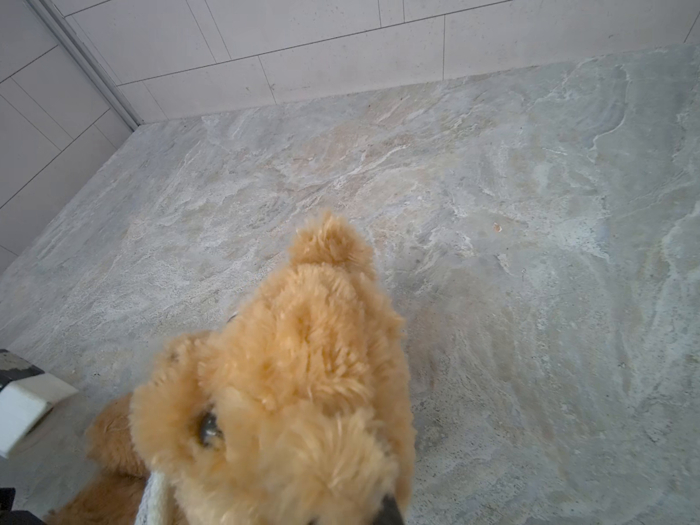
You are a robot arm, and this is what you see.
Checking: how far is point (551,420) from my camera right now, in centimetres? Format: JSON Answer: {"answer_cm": 20.7}
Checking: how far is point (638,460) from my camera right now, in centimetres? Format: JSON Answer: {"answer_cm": 18.5}
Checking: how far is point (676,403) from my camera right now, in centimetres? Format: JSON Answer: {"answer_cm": 19.8}
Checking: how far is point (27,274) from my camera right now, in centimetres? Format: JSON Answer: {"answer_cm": 47.4}
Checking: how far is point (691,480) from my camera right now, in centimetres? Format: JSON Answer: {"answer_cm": 17.5}
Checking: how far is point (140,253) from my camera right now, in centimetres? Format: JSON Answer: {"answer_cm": 43.3}
